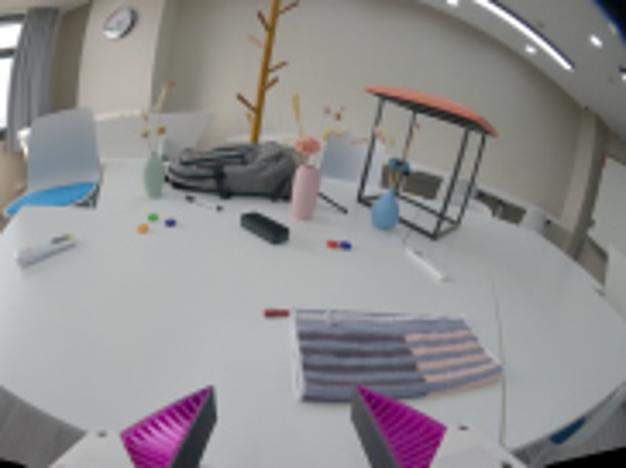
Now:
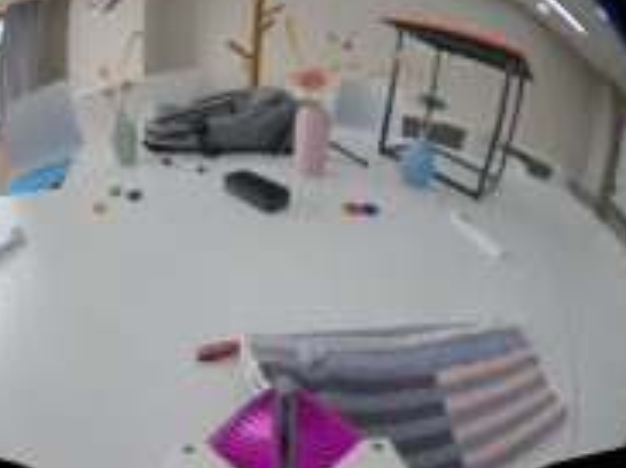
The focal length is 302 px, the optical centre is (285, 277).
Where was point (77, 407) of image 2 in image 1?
[155, 351]
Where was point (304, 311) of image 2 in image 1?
[301, 303]
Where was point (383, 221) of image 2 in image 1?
[355, 255]
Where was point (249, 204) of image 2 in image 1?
[259, 238]
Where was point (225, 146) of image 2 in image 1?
[236, 190]
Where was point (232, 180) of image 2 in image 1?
[246, 219]
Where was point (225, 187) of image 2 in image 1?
[241, 224]
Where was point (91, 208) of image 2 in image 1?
[134, 228]
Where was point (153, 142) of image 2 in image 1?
[175, 180]
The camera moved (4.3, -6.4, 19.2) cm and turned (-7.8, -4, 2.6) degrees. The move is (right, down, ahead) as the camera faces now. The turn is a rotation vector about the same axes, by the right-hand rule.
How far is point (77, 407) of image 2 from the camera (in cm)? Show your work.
In image 1: (155, 351)
Lens distortion: too large to triangulate
Depth by eye ~ 20.5 cm
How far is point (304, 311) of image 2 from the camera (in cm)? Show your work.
In image 1: (301, 303)
Lens distortion: small
Corrected for the turn = (301, 303) rotated by (7.8, 4, -2.6) degrees = (322, 261)
Disparity in y = 261 - 311 = -50 px
Pixels from centre = 261 - 277 = -16 px
Depth = (focal length * move down - pixels from centre * move ahead) / disparity = (302 * (-6.4) - (-16) * 19.2) / (-50) = (-1932.8 - (-307.2)) / (-50) = -1625.6 / (-50) = 32.5 cm
